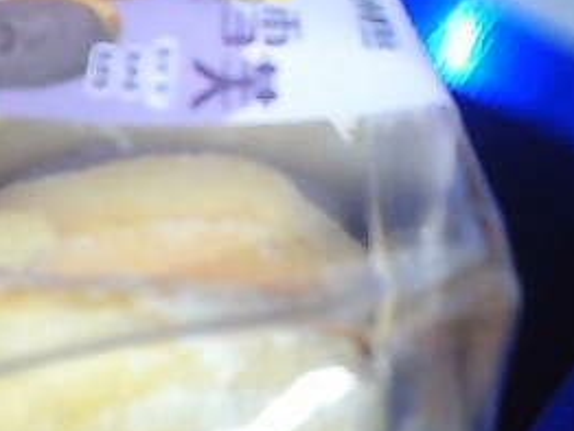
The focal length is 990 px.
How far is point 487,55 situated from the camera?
0.212m

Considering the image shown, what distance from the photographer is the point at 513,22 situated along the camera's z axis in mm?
201

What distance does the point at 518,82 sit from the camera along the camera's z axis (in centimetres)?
21.3

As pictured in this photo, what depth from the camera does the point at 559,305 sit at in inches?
10.66

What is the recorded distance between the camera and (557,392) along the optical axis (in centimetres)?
29.4
